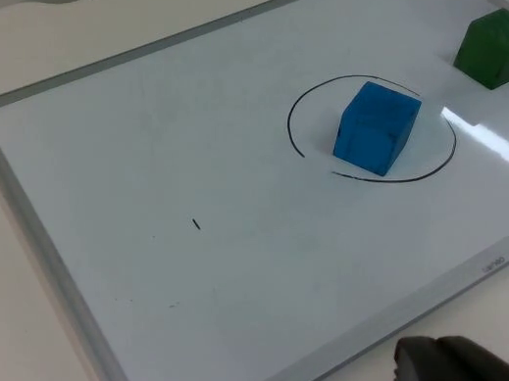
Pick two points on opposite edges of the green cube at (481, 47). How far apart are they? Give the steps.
True size ~ 6.2 cm
Edge pixels: (481, 17), (481, 83)
Size in the image = 83 - 17 = 66 px
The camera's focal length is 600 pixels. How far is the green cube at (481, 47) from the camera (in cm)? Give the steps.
Distance = focal length * true size / size in the image = 600 * 6.2 / 66 = 56.4 cm
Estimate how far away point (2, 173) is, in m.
0.526
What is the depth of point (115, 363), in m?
0.410
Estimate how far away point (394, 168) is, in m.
0.521
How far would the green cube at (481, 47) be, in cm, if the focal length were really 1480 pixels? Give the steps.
Distance = focal length * true size / size in the image = 1480 * 6.2 / 66 = 139.0 cm
